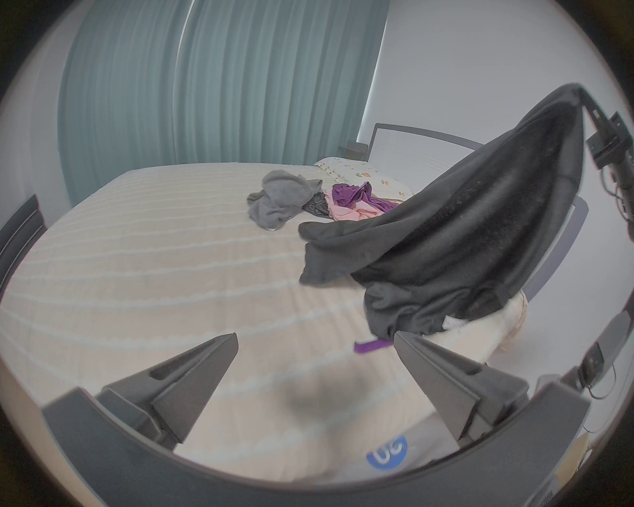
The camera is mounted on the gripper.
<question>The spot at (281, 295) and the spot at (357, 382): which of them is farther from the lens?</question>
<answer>Farther: the spot at (281, 295)</answer>
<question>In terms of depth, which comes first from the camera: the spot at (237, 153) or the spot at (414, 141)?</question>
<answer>The spot at (414, 141).</answer>
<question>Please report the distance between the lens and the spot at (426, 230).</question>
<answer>It's about 23.7 centimeters away.</answer>
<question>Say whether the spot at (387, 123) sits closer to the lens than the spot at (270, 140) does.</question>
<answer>yes</answer>
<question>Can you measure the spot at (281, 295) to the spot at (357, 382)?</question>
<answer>The distance is about 18.3 centimeters.</answer>
